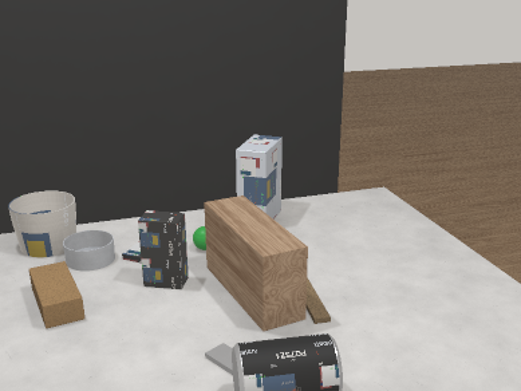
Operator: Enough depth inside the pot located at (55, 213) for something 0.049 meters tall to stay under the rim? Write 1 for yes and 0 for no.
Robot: 1
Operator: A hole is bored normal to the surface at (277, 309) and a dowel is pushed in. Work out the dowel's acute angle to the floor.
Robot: 0 deg
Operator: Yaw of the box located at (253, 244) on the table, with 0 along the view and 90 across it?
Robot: 26 deg
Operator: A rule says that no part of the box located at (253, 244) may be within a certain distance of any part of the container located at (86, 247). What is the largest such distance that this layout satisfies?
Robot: 0.150 meters
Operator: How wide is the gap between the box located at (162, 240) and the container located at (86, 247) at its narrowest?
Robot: 0.078 meters
